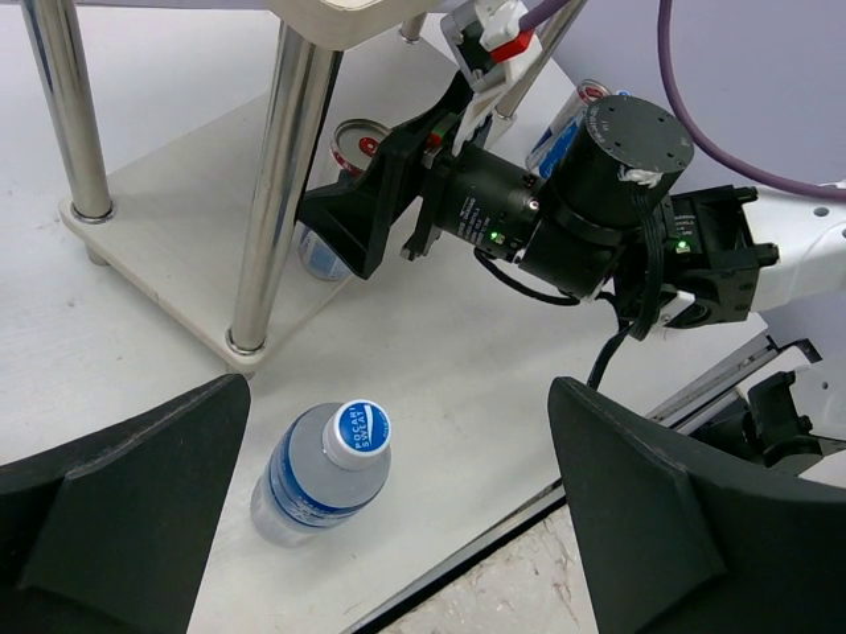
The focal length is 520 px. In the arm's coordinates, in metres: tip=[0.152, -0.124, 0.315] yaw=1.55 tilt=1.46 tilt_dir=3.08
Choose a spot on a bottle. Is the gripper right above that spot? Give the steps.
Bottle: pixel (327, 468)
Where the gripper would land: (303, 504)
Error right in the picture ≈ 0.006 m
Error up in the picture ≈ 0.012 m
Picture right, in the arm's axes = (cos(yaw), sin(yaw)) = (cos(1.55), sin(1.55)) = (0.021, 1.000)
Picture up, in the arm's axes = (-sin(yaw), cos(yaw)) = (-1.000, 0.021)
Move = error right × picture right + error up × picture up = 0.006 × (0.021, 1.000) + 0.012 × (-1.000, 0.021) = (-0.012, 0.006) m
Target = tip + move = (0.152, -0.124) + (-0.012, 0.006) = (0.140, -0.118) m
Distance to move = √((-0.012)² + 0.006²) = 0.013 m
Lined up (within 0.02 m)? 0.013 < 0.02, so yes
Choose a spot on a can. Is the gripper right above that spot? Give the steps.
Can: pixel (353, 144)
Where the gripper would land: (303, 504)
Error right in the picture ≈ -0.003 m
Error up in the picture ≈ 0.224 m
Picture right, in the arm's axes = (cos(yaw), sin(yaw)) = (cos(1.55), sin(1.55)) = (0.021, 1.000)
Picture up, in the arm's axes = (-sin(yaw), cos(yaw)) = (-1.000, 0.021)
Move = error right × picture right + error up × picture up = -0.003 × (0.021, 1.000) + 0.224 × (-1.000, 0.021) = (-0.224, 0.002) m
Target = tip + move = (0.152, -0.124) + (-0.224, 0.002) = (-0.072, -0.122) m
Distance to move = √((-0.224)² + 0.002²) = 0.224 m
Lined up (within 0.02 m)? 0.224 ≥ 0.02, so no
